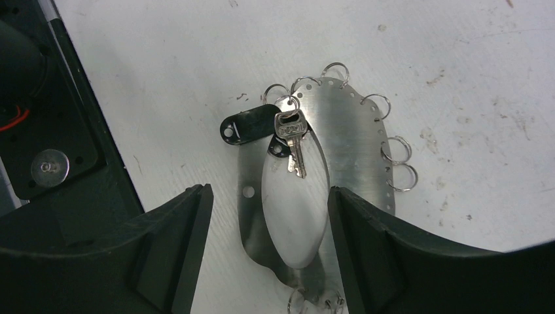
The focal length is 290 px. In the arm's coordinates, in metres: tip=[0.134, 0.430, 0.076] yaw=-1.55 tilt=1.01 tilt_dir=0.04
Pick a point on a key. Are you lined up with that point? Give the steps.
Key: pixel (290, 124)
Spot straight below the gripper: (274, 192)
Error right in the image ≈ 0.012 m
Error up in the image ≈ 0.052 m
Image right, in the arm's axes = (cos(yaw), sin(yaw)) = (cos(-1.55), sin(-1.55)) = (0.021, -1.000)
Image up, in the arm's axes = (-sin(yaw), cos(yaw)) = (1.000, 0.021)
Move = error right · image right + error up · image up = 0.012 · (0.021, -1.000) + 0.052 · (1.000, 0.021) = (0.052, -0.011) m
New position = tip + move = (0.134, 0.430) + (0.052, -0.011) = (0.186, 0.419) m
Length of the move = √(0.052² + (-0.011)²) = 0.053 m
Lined up (within 0.02 m)? 0.053 ≥ 0.02, so no
